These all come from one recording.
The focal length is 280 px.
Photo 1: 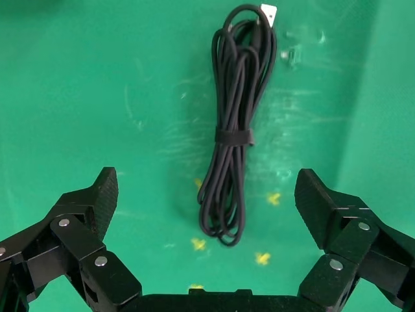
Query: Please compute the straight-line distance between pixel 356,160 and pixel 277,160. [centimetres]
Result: 6.6 centimetres
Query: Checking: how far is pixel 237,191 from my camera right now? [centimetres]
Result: 24.7 centimetres
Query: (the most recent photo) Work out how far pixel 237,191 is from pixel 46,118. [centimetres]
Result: 20.6 centimetres
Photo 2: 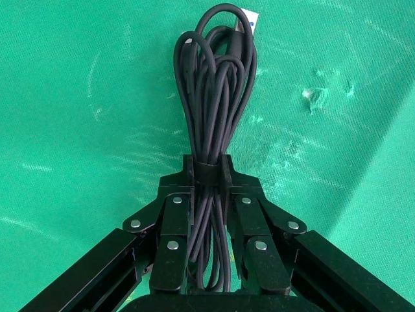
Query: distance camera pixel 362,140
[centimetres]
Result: 20.6 centimetres
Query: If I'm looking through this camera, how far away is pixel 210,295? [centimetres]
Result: 6.9 centimetres
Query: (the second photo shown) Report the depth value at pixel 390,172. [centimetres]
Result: 21.1 centimetres
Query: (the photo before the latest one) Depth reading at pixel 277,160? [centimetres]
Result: 26.0 centimetres
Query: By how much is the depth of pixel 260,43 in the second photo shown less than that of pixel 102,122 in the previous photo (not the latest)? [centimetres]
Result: 8.0 centimetres
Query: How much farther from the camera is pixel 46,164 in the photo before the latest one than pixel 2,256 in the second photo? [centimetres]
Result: 9.7 centimetres
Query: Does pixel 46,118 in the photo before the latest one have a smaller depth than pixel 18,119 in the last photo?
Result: no
